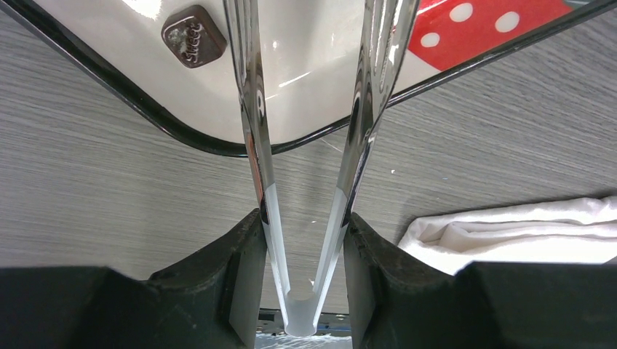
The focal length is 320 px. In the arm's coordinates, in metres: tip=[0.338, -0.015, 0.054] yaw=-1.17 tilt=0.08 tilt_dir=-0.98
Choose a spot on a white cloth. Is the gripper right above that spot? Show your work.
White cloth: pixel (559, 232)
Where the gripper would land: (298, 154)
Error right in the picture ~ 0.192 m
Error up in the picture ~ -0.078 m
Picture right, in the arm's axes = (cos(yaw), sin(yaw)) = (cos(-1.17), sin(-1.17)) = (0.390, -0.921)
Picture up, in the arm's axes = (-sin(yaw), cos(yaw)) = (0.921, 0.390)
Move = error right * picture right + error up * picture up = 0.192 * (0.390, -0.921) + (-0.078) * (0.921, 0.390) = (0.003, -0.207) m
New position = tip + move = (0.338, -0.015) + (0.003, -0.207) = (0.341, -0.222) m
Length of the move = sqrt(0.003**2 + (-0.207)**2) = 0.207 m
Lined up (within 0.02 m)? 0.207 >= 0.02, so no
